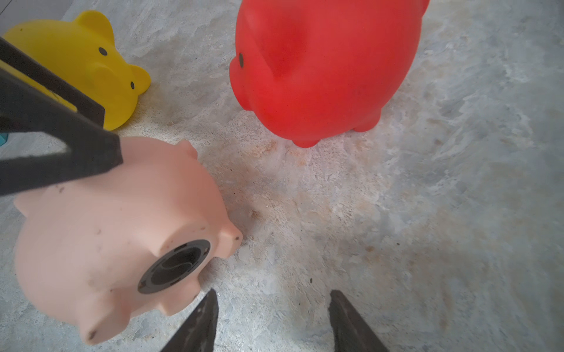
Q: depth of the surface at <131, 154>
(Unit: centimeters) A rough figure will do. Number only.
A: 10
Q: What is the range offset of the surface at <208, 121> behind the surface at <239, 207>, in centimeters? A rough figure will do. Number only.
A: 4
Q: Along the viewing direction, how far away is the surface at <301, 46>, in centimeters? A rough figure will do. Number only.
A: 10
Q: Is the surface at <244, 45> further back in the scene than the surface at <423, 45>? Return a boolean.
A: false
